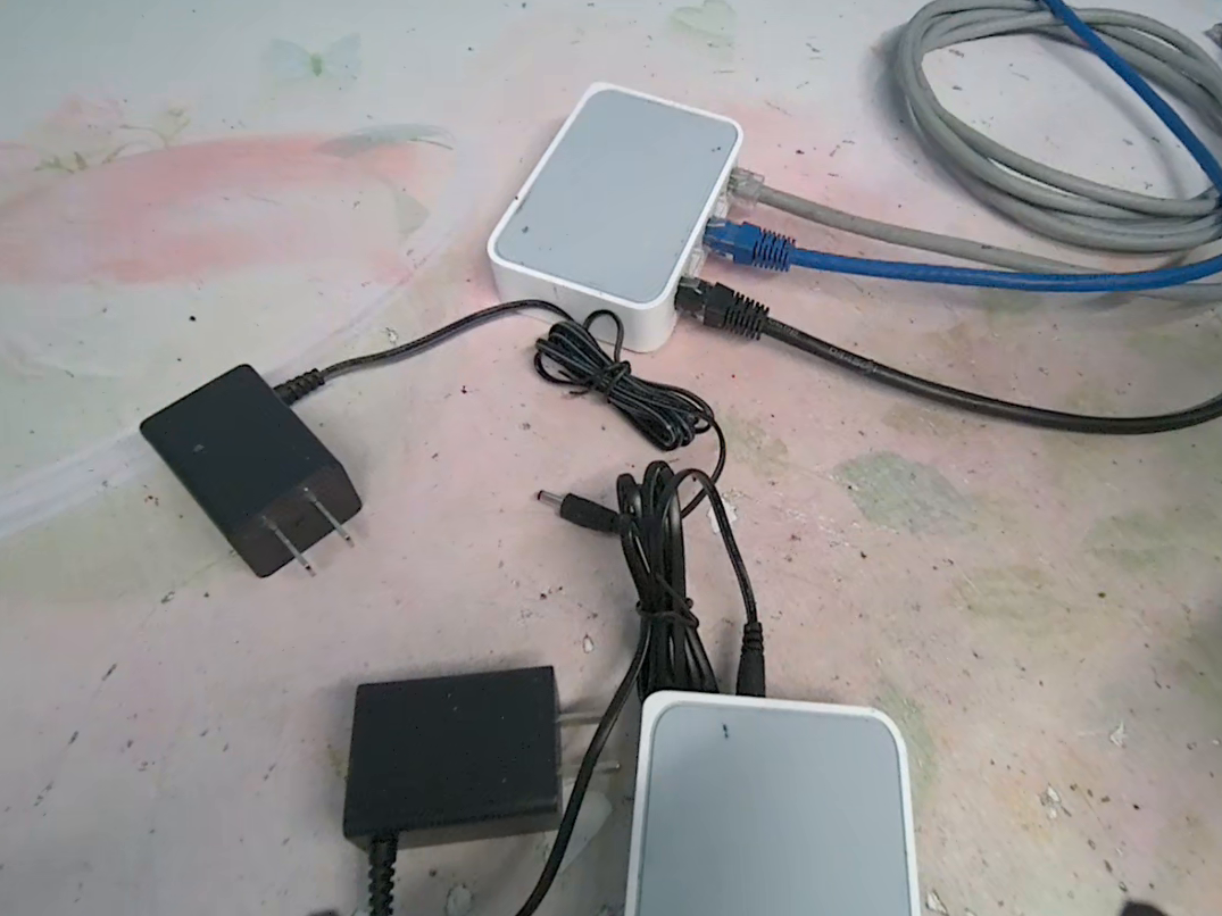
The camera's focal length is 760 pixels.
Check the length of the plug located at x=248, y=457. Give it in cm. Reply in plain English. The longest side of the plug located at x=248, y=457 is approximately 6 centimetres.
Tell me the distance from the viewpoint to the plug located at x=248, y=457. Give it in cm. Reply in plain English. The plug located at x=248, y=457 is at a depth of 22 centimetres.
